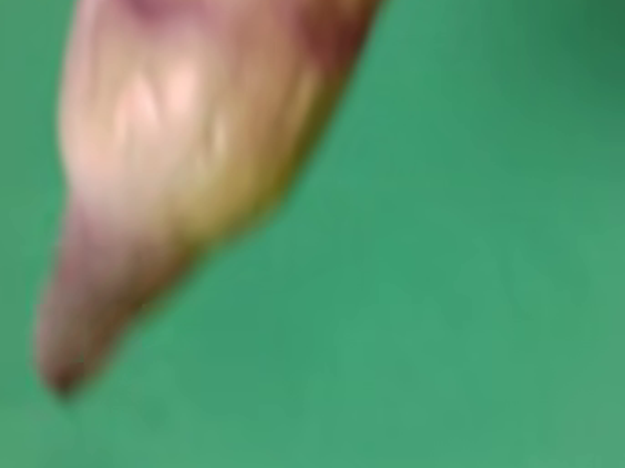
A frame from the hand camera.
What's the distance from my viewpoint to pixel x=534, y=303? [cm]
Close to 29.3 centimeters.
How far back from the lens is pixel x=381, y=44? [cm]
Around 31.0 centimeters.
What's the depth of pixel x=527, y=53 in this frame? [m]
The camera is 0.295 meters from pixel x=527, y=53.
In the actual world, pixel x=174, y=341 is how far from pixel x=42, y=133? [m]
roughly 0.076 meters
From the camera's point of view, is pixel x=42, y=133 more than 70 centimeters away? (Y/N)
N
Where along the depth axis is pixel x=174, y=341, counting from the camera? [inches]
That's 12.9 inches.
